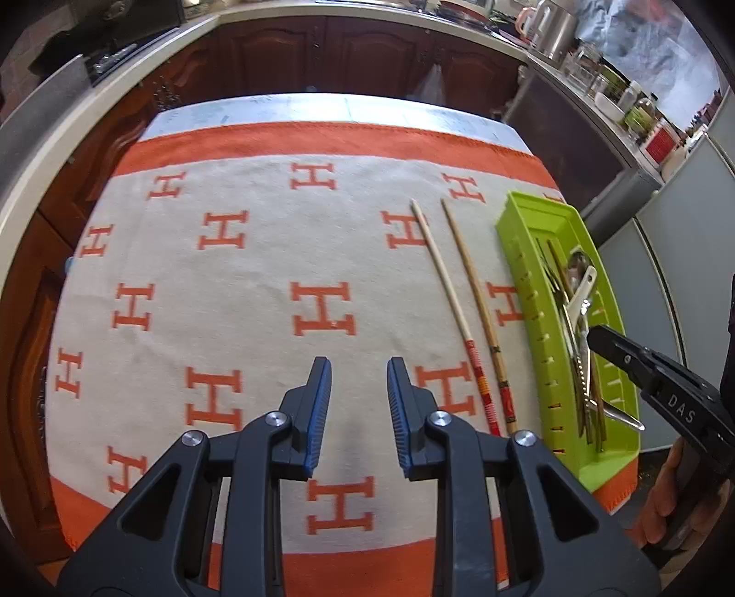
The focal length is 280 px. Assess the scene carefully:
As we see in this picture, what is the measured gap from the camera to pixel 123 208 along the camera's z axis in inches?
9.10

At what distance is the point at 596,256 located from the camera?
23.4 centimetres

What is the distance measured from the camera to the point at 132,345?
176 millimetres

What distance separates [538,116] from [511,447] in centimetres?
105.1

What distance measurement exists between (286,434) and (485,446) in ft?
0.193

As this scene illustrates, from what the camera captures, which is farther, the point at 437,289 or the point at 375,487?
the point at 437,289

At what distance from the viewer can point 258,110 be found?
1.107 feet

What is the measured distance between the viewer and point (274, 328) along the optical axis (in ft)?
0.666

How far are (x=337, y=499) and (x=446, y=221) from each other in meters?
0.265

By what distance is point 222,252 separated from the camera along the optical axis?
0.225 m

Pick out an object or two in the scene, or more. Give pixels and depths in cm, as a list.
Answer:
- beige cloth [257, 285]: 21.6 cm
- lime-green utensil tray [519, 276]: 24.3 cm

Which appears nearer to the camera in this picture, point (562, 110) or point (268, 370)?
point (268, 370)

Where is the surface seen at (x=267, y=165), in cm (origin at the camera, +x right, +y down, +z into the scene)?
(-10.2, -13.6, 27.8)

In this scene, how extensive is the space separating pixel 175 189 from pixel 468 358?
0.338m

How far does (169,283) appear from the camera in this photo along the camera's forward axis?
205mm

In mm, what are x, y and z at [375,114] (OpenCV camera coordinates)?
(23, -257, 360)

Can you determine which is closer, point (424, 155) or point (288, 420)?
point (288, 420)

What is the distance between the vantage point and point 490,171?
1.085 ft
